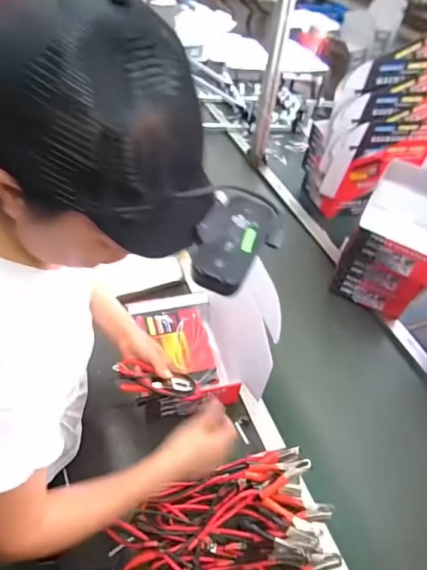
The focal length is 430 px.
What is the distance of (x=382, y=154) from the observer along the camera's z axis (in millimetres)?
1317

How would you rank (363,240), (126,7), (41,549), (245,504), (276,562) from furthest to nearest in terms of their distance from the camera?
(363,240)
(245,504)
(276,562)
(41,549)
(126,7)

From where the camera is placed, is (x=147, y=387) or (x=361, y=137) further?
(x=361, y=137)

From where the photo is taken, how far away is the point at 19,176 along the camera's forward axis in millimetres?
334

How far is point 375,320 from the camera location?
1.132 meters

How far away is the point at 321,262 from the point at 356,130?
370mm

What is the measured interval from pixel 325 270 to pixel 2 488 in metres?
1.009

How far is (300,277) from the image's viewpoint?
1152 mm

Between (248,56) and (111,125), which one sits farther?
(248,56)

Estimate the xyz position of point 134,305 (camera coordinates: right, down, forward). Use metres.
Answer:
(-0.182, 0.048, 0.992)

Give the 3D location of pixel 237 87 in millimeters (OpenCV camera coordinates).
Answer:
(109, -896, 1999)

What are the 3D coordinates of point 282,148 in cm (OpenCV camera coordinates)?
(27.8, -55.4, 178.4)

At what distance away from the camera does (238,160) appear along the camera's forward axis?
1.604 m

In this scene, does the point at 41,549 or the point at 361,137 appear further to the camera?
the point at 361,137

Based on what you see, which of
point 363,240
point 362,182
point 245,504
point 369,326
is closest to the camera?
point 245,504

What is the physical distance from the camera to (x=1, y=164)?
1.092 ft

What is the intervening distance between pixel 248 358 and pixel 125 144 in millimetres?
565

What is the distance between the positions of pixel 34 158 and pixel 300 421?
0.782m

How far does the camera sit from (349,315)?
3.794ft

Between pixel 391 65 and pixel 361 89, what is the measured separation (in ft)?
0.278

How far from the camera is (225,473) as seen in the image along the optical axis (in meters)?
0.754

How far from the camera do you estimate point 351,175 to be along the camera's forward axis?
1.385m

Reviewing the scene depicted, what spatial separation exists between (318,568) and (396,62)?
1.116 meters
